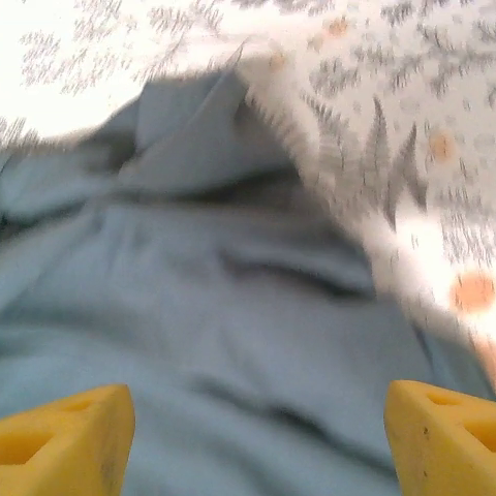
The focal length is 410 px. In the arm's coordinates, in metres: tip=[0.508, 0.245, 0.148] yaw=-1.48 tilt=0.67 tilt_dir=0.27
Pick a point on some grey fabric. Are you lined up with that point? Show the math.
Grey fabric: at (110, 262)
Spot straight below the gripper: (287, 369)
Gap right in the picture ≈ -0.089 m
Gap up in the picture ≈ 0.053 m
Picture right, in the arm's axes = (cos(yaw), sin(yaw)) = (cos(-1.48), sin(-1.48)) = (0.091, -0.996)
Picture up, in the arm's axes = (-sin(yaw), cos(yaw)) = (0.996, 0.091)
Move = gap right · picture right + gap up · picture up = -0.089 · (0.091, -0.996) + 0.053 · (0.996, 0.091) = (0.045, 0.093) m
New position = tip + move = (0.508, 0.245) + (0.045, 0.093) = (0.553, 0.338) m
Length of the move = √(0.045² + 0.093²) = 0.103 m
Lined up (within 0.02 m)? 0.103 ≥ 0.02, so no
